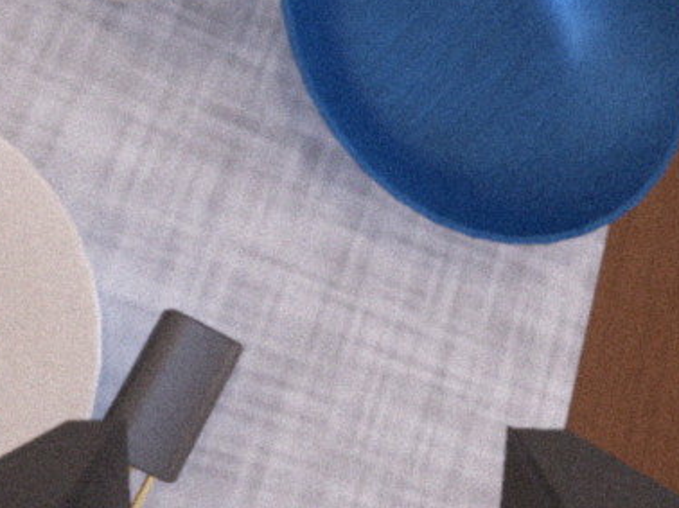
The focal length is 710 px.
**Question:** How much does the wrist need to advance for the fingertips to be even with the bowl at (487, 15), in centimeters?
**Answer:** Estimated 22.3 cm.

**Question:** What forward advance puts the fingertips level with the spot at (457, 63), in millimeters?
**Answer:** The spot at (457, 63) is 209 mm ahead.

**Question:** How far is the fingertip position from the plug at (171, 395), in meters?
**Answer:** The fingertips are 0.121 m from the plug at (171, 395).

